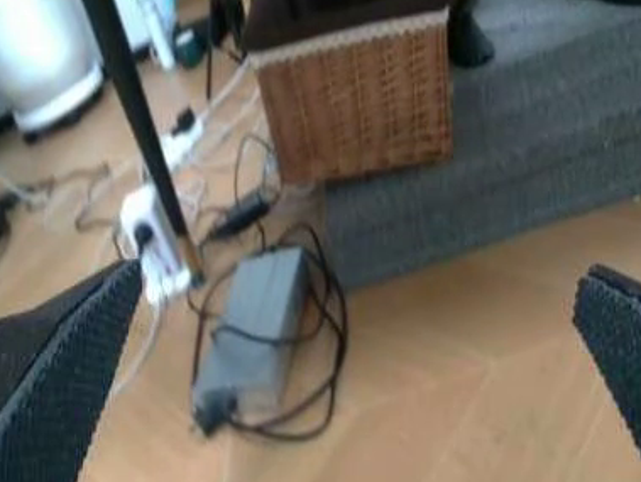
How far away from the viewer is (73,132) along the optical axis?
7.371ft

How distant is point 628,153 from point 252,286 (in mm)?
623

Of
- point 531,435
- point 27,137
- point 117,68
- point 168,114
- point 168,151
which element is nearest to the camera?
point 531,435

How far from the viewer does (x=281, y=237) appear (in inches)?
44.72

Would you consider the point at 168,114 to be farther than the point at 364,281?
Yes

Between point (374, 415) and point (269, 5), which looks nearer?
point (374, 415)

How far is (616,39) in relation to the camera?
99.0 centimetres

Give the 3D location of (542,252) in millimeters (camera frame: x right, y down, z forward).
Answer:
(348, 15, 863)

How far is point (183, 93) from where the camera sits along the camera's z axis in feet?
6.713

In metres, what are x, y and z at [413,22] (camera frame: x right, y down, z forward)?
(0.140, -0.243, 0.835)

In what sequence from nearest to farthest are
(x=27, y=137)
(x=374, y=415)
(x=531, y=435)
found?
1. (x=531, y=435)
2. (x=374, y=415)
3. (x=27, y=137)

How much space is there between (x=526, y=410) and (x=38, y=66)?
2155 mm

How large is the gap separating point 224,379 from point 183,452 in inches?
4.05

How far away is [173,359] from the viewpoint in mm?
988

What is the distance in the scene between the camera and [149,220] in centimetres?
107.7

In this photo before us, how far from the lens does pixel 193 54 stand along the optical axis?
7.388 ft

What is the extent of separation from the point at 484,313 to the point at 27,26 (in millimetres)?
2027

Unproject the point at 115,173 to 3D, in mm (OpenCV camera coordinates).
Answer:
(-641, -158, 1737)

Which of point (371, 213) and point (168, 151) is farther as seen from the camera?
point (168, 151)

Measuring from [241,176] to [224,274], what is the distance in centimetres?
33.1

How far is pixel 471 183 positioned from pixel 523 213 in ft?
0.319

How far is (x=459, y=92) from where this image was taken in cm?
106.2

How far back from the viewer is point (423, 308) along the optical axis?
867 mm
